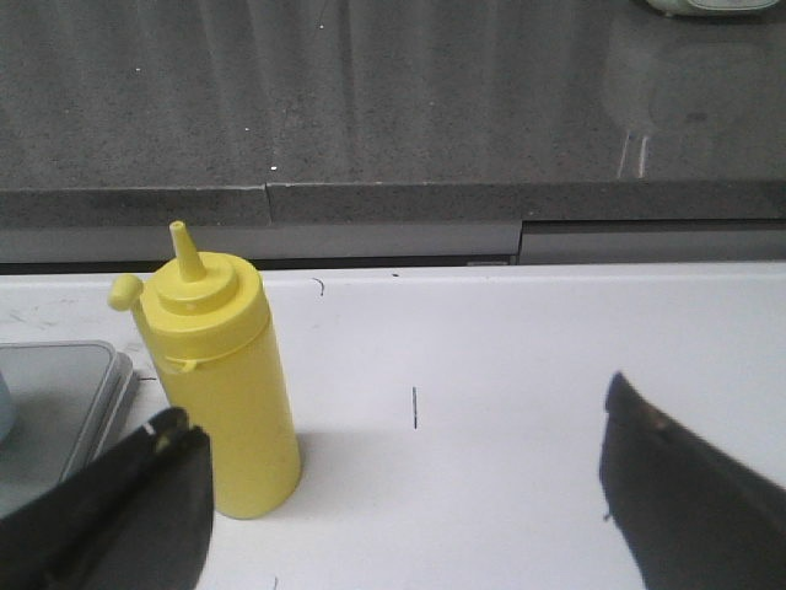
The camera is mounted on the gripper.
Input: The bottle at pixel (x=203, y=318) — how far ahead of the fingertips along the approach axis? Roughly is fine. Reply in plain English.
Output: The remaining forward travel before the fingers are even with the bottle is 156 mm.
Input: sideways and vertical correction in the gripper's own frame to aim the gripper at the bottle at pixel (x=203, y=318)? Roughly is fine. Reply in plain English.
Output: In the gripper's frame, pointing the fingers straight at the bottle at pixel (x=203, y=318) calls for a shift of 90 mm to the left and 43 mm down.
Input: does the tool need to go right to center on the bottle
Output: no
